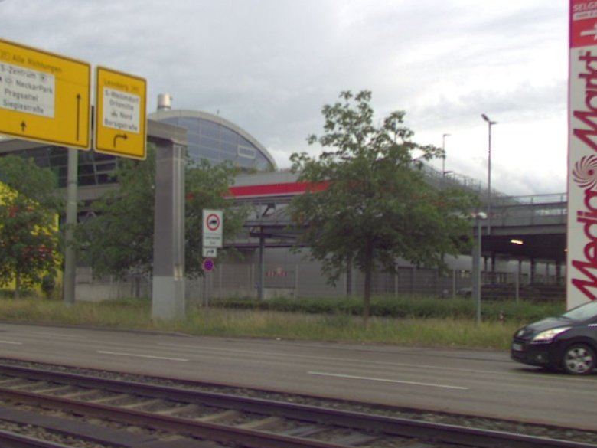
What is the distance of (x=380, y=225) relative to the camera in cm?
2478

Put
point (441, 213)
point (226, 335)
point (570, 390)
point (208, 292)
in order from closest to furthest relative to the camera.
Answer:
point (570, 390), point (226, 335), point (441, 213), point (208, 292)

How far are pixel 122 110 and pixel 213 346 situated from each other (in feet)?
29.5

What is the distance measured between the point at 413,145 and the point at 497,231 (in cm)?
1234

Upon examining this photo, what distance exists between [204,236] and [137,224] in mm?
3326

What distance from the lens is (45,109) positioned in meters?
22.9

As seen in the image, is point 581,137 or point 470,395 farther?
point 581,137

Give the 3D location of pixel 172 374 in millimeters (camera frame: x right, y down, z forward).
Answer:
(-2117, 2445, 12543)

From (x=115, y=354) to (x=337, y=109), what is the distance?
12.5 meters

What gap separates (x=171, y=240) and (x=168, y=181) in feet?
6.79

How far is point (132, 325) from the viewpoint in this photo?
27.0 meters

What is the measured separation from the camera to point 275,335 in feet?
77.8

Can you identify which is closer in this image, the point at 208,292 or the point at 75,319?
the point at 75,319

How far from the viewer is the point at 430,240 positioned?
2563 cm

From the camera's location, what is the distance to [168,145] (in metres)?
27.6

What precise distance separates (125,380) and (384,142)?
16263mm

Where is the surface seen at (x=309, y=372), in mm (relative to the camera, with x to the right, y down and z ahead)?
(184, 2607, 13736)

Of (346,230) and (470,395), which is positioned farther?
(346,230)

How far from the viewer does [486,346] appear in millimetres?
21204

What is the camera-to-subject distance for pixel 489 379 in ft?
44.2

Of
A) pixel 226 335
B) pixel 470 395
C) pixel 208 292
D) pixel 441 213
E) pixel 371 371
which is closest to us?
pixel 470 395

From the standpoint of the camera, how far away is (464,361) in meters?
18.4

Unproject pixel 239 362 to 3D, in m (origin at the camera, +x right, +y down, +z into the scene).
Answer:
(-1.24, 2.81, 15.79)
